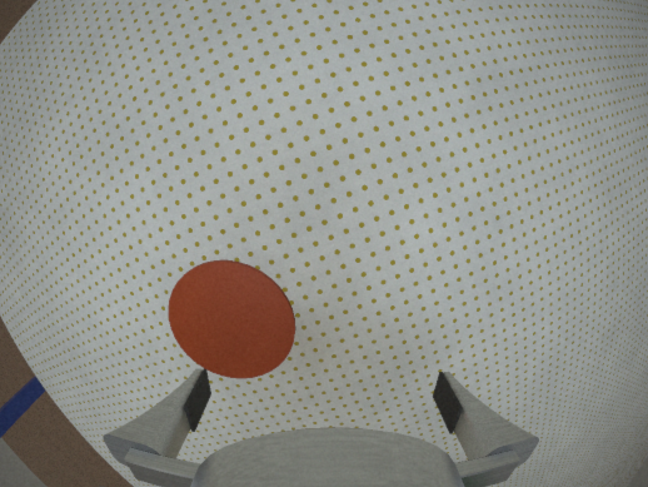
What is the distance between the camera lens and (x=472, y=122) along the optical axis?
159 mm

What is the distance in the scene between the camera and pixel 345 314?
0.19 m

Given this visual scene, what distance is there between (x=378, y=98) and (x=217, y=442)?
0.29 m

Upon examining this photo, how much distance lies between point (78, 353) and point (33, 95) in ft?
0.75

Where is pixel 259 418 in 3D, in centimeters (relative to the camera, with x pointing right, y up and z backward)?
(-5.0, -13.9, -20.9)

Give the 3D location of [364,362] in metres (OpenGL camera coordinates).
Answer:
(0.029, -0.081, -0.196)

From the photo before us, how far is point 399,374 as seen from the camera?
0.20m

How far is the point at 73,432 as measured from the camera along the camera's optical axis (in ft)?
4.42

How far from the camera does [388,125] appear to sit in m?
0.16

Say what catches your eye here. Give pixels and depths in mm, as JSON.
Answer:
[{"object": "coaster", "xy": [232, 319], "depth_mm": 182}]

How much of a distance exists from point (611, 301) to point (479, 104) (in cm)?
22.6

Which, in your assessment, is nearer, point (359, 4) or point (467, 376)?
point (359, 4)

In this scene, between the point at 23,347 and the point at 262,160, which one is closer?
the point at 262,160

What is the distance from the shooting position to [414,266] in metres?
0.18

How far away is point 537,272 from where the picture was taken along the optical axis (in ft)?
0.60

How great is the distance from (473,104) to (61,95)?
0.28 metres

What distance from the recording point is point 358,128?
0.16 meters
